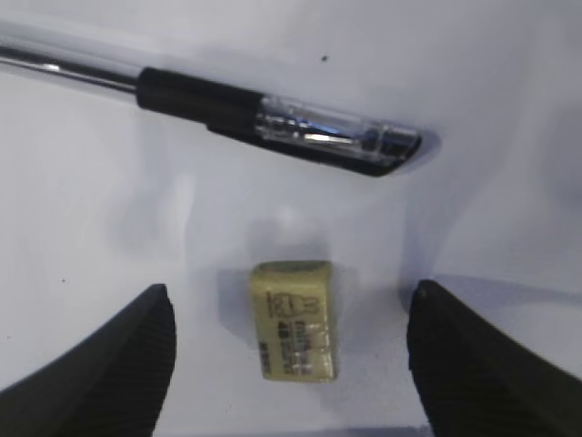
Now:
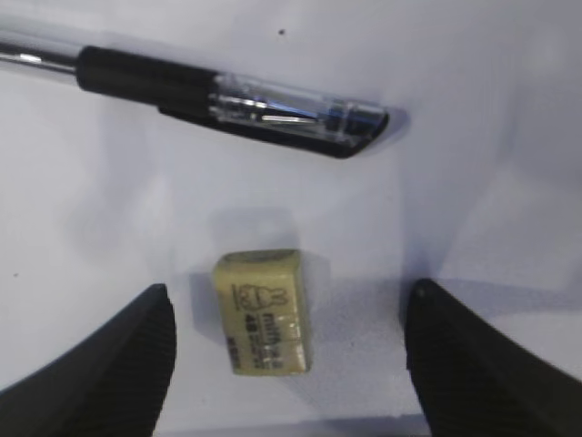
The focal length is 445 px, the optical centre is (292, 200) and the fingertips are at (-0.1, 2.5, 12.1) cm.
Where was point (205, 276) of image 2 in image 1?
[239, 284]
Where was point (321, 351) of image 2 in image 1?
[347, 360]
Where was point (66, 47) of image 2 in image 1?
[127, 68]
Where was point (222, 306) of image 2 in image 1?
[256, 312]
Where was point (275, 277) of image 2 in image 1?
[308, 286]
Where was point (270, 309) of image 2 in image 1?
[302, 318]
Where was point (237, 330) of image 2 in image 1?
[270, 336]
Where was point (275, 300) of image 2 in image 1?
[308, 309]
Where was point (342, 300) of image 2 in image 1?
[368, 309]
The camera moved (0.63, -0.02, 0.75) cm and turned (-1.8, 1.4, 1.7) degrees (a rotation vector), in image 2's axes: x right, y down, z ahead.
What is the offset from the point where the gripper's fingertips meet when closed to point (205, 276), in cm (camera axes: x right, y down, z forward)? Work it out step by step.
Same point in image 1: (239, 284)
Lens distortion: small
Without the rotation = (239, 284) rotated by (1.8, -1.4, -1.7) degrees = (231, 272)
Disparity in x = 231 − 205 = 26 px
Pixels from centre = 231 − 292 = -61 px
Depth = (focal length × move right − pixels from centre × move ahead) ÷ disparity = (445 × 0.63 − (-61) × 0.75) ÷ 26 = (280.35 − (-45.75)) ÷ 26 = 326.1 ÷ 26 = 12.5 cm
Right of the camera = (x − centre x) × depth ÷ focal length = (205 − 292) × 12.5 ÷ 445 = -2.4 cm
Down from the camera = (y − centre y) × depth ÷ focal length = (276 − 200) × 12.5 ÷ 445 = 2.1 cm
Offset = (right, down, depth) − fingertips = (-2.4, 2.1, 12.5) − (-0.1, 2.5, 12.1) = (-2.3, -0.4, 0.4) cm
Is that point where the fingertips would close? maybe
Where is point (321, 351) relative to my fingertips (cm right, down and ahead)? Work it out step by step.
Same point in image 1: (347, 360)
Lens distortion: small
Without the rotation = (347, 360) rotated by (1.8, -1.4, -1.7) degrees = (340, 342)
Disparity in x = 340 − 321 = 19 px
Pixels from centre = 340 − 292 = 48 px
Depth = (focal length × move right − pixels from centre × move ahead) ÷ disparity = (445 × 0.63 − 48 × 0.75) ÷ 19 = (280.35 − 36) ÷ 19 = 244.35 ÷ 19 = 12.9 cm
Right of the camera = (x − centre x) × depth ÷ focal length = (321 − 292) × 12.9 ÷ 445 = 0.8 cm
Down from the camera = (y − centre y) × depth ÷ focal length = (351 − 200) × 12.9 ÷ 445 = 4.4 cm
Offset = (right, down, depth) − fingertips = (0.8, 4.4, 12.9) − (-0.1, 2.5, 12.1) = (0.9, 1.9, 0.8) cm
Is that point where the fingertips would close? no
